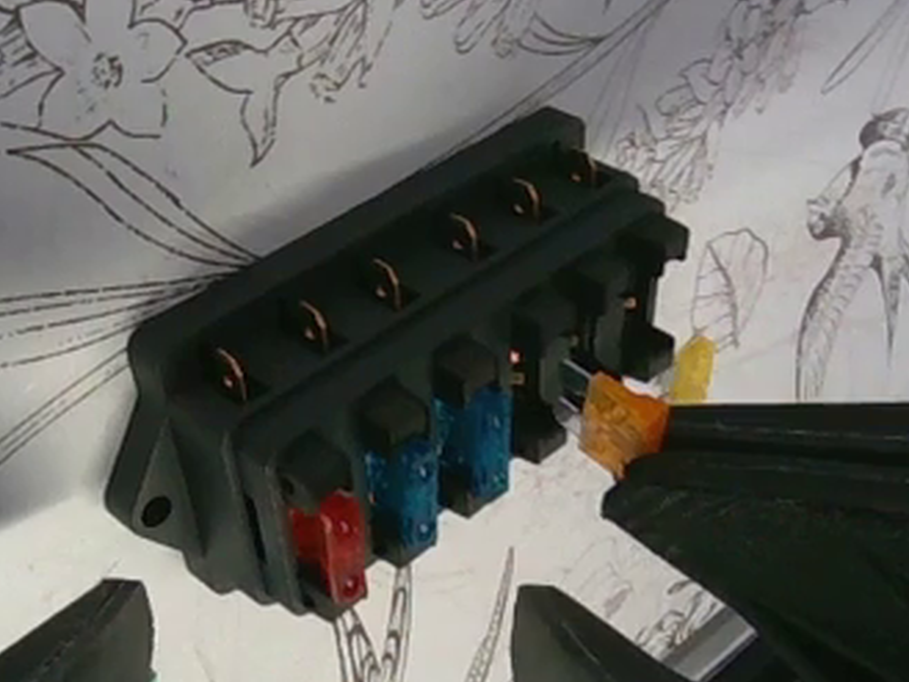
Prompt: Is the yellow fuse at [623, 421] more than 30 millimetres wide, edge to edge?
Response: no

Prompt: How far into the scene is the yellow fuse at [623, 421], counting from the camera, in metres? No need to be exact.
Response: Around 0.16 metres.

